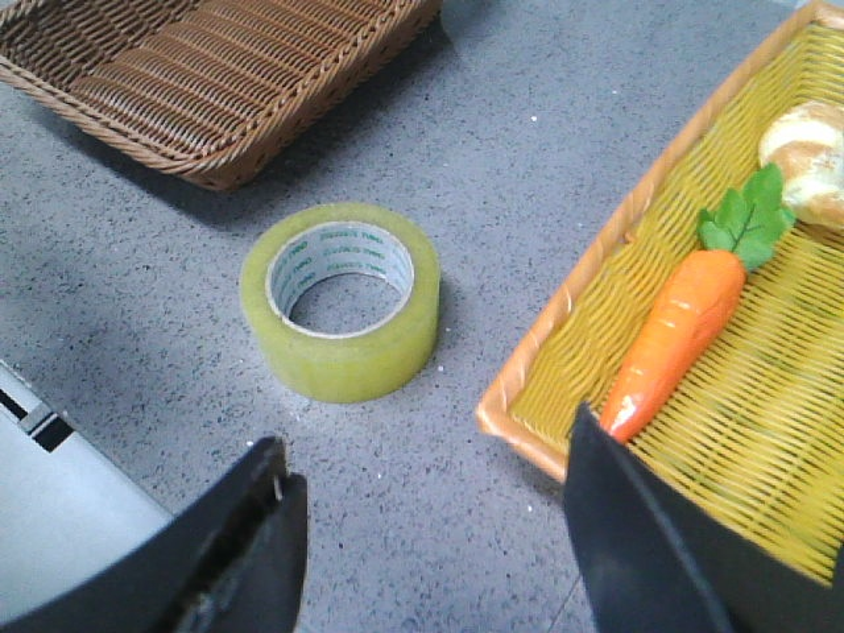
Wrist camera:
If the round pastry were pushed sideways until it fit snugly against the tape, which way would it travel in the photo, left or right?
left

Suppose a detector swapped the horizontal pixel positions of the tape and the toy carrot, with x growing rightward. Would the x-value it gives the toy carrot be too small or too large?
too small

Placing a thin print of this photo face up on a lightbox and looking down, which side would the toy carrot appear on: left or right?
right

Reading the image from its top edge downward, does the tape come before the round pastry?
no

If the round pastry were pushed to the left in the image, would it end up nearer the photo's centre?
yes

